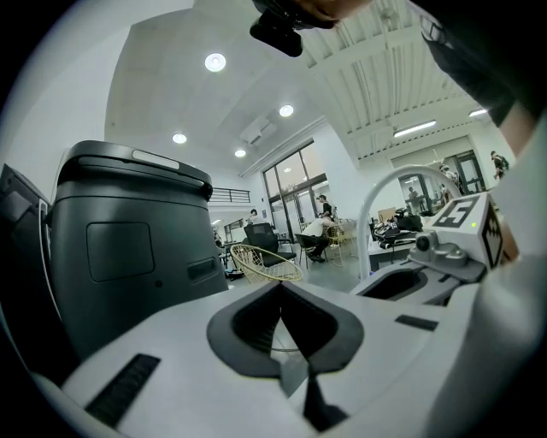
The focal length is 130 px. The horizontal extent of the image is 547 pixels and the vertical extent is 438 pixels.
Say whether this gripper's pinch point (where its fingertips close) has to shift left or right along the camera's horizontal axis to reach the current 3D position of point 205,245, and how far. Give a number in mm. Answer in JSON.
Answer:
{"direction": "left", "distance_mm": 243}

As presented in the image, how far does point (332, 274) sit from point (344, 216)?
286.6cm

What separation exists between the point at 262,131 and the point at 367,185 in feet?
14.382

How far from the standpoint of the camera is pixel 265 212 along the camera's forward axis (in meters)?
6.636

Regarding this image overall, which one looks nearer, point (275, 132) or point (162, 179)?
point (162, 179)

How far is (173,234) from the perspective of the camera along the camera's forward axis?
30.3 centimetres

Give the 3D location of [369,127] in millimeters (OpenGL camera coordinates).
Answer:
(2061, 2008, -2115)

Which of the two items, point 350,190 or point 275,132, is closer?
point 350,190

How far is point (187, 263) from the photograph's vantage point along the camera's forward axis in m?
0.318

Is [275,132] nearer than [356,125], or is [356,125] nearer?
[356,125]

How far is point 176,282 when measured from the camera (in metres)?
0.269

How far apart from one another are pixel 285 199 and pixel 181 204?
19.158 feet

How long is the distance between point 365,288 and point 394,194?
16.048 feet

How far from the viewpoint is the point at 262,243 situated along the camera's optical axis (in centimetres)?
194.7

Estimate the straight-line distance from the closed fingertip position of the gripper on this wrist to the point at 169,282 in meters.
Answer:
0.330

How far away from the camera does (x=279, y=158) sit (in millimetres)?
5874

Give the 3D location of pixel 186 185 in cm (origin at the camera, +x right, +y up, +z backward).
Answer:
(-28.8, 10.7, -36.4)

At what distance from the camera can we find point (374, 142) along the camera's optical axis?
2.776 m

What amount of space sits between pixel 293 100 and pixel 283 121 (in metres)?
1.014

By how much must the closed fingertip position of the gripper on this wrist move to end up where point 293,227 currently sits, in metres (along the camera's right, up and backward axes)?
(0.810, -0.397, -5.788)

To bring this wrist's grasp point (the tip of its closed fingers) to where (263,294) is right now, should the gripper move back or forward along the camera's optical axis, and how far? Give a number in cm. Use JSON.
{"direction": "back", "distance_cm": 2.6}

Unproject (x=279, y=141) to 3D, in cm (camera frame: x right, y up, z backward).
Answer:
(17.7, 332.7, -512.3)

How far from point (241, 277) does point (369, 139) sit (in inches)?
180.44

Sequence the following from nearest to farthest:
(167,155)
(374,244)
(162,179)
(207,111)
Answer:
(162,179) < (374,244) < (207,111) < (167,155)

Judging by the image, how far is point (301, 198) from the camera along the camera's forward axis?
5.577 m

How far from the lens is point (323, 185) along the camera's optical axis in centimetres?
492.4

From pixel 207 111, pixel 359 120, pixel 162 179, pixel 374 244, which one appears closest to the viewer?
pixel 162 179
